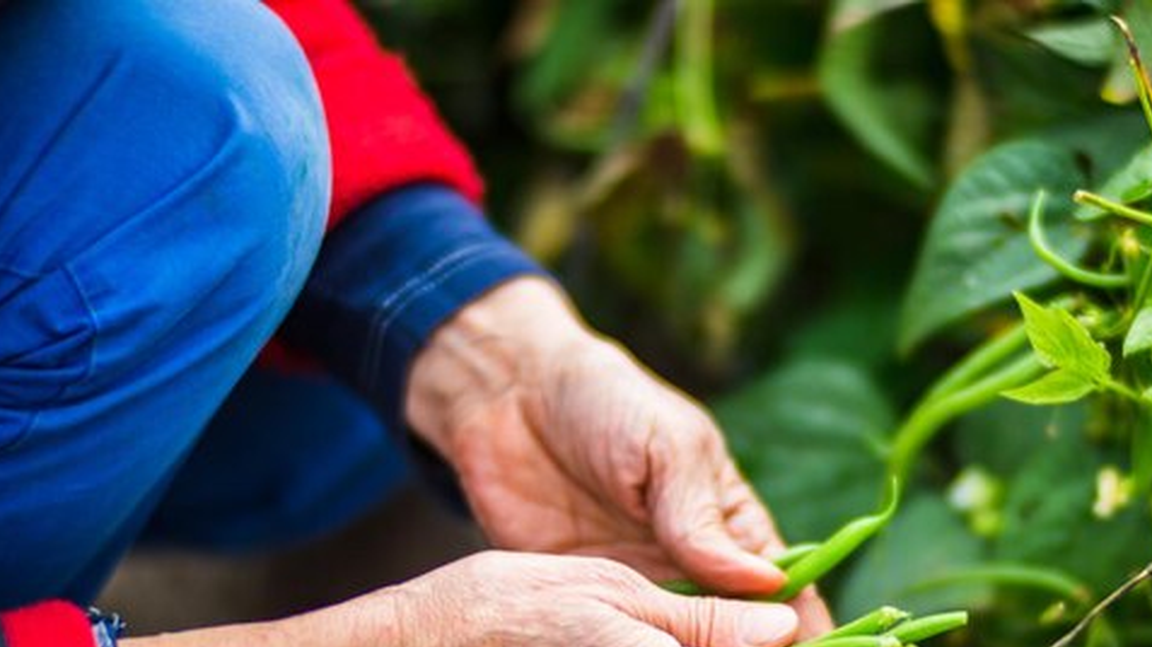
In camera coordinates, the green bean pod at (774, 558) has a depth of eight hundred two millimetres.
